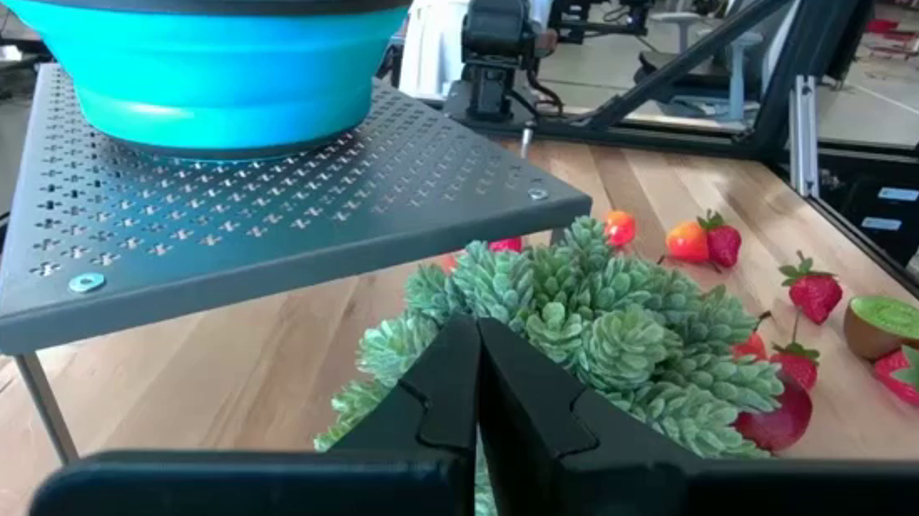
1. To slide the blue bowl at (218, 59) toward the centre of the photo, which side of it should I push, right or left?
left
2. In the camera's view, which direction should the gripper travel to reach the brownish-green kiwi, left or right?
right
